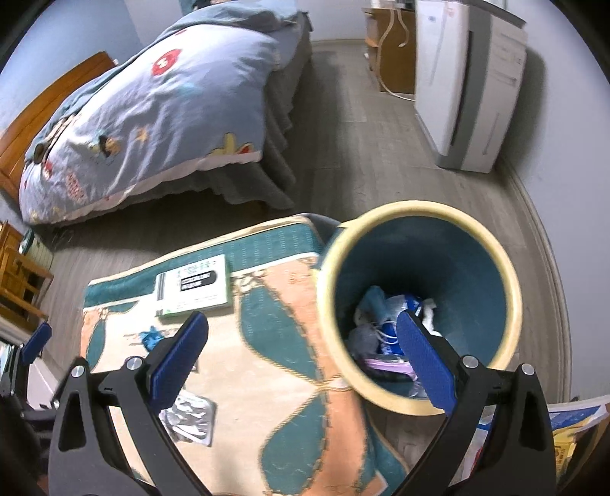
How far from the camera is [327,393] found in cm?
21.7

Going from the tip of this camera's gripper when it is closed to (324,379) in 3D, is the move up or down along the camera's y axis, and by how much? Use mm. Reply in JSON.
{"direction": "down", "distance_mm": 103}

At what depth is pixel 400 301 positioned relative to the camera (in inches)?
15.82

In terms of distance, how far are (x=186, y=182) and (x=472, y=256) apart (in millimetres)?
615

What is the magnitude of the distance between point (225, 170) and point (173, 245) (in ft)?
1.194

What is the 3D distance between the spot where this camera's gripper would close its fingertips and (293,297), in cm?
15.3

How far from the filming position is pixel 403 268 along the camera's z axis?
0.380m

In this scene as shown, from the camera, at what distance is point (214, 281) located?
29.1cm

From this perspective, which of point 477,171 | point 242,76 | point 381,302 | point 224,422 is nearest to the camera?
point 224,422

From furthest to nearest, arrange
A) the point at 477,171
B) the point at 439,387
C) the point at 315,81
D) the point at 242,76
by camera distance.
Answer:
the point at 315,81 → the point at 477,171 → the point at 242,76 → the point at 439,387

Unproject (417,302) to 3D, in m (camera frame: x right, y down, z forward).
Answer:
(0.218, 0.099, 0.398)

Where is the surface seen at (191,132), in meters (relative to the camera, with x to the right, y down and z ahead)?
(-0.186, -0.197, 0.329)

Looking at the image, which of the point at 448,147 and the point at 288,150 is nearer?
the point at 448,147

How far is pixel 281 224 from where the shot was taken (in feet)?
1.108

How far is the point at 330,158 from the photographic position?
2.468ft

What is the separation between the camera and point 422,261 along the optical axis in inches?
13.90

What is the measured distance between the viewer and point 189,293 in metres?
0.290

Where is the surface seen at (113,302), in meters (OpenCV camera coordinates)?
(-0.357, 0.099, 0.330)

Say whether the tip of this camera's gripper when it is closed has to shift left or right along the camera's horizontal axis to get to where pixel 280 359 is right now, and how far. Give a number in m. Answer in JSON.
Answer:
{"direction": "left", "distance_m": 0.026}

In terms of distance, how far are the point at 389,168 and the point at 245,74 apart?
21.75 inches

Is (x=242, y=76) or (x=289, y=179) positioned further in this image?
(x=289, y=179)

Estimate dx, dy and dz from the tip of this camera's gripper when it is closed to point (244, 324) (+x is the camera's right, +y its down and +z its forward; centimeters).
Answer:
(-7.3, 5.7, 14.8)

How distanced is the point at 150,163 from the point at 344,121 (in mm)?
774

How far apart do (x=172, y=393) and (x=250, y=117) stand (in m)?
0.368

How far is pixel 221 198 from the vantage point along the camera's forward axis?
738 mm

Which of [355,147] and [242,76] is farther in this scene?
[355,147]

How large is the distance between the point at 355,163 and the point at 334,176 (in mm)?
94
